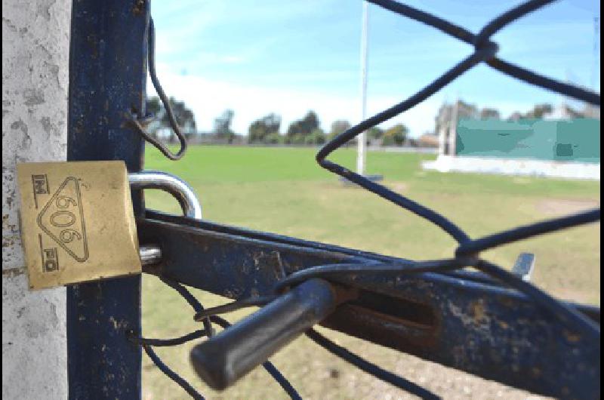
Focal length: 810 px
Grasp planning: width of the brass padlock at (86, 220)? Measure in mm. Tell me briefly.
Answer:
Roughly 55 millimetres.
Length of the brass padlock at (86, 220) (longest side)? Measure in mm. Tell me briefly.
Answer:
Estimated 81 millimetres.
